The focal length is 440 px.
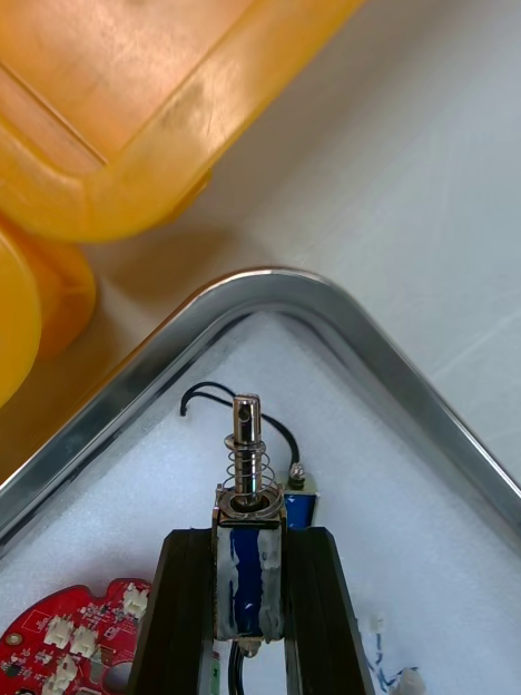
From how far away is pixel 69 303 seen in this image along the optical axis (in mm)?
139

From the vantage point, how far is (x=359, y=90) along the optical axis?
0.156 m

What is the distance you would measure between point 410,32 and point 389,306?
99 millimetres

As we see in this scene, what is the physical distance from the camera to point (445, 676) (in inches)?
8.20

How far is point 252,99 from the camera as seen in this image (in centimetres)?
9.0

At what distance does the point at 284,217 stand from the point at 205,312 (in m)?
0.052

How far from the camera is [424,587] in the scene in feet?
0.649

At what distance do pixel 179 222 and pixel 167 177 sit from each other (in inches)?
2.75

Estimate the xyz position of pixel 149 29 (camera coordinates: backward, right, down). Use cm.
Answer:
(-14.4, -3.8, -10.9)

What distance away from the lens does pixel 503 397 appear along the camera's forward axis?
185 millimetres

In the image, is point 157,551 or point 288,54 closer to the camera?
point 288,54

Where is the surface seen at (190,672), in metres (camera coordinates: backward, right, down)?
(-0.067, -0.011, 0.049)

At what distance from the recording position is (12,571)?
0.179 m

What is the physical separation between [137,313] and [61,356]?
3.4 cm

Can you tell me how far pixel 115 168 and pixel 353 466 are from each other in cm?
14.4

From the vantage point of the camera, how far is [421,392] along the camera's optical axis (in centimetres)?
14.8

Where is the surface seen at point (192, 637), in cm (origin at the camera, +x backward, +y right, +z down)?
(-7.3, -1.1, 4.8)

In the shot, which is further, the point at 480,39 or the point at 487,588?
the point at 487,588

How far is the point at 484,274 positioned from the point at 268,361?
9.2 cm

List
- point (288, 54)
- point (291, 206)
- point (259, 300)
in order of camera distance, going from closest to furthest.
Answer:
1. point (288, 54)
2. point (259, 300)
3. point (291, 206)

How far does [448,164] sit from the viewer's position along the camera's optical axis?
16.4cm

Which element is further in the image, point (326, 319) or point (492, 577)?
point (492, 577)

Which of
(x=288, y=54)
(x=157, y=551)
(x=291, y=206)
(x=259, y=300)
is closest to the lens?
(x=288, y=54)
